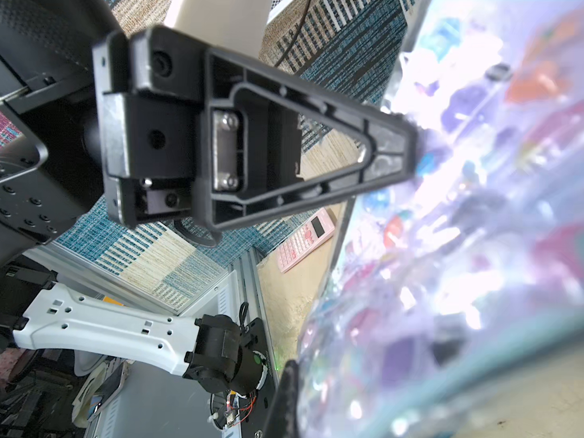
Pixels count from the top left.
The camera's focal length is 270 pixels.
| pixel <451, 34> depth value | 69mm |
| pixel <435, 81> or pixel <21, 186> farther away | Pixel <21, 186> |
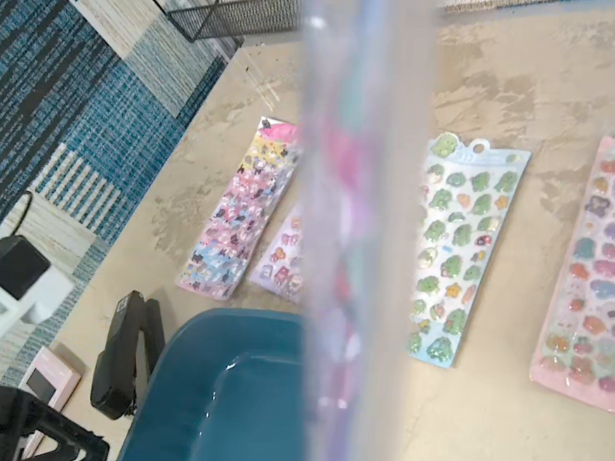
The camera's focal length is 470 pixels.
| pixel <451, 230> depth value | 400mm |
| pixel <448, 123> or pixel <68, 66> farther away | Pixel <68, 66> |
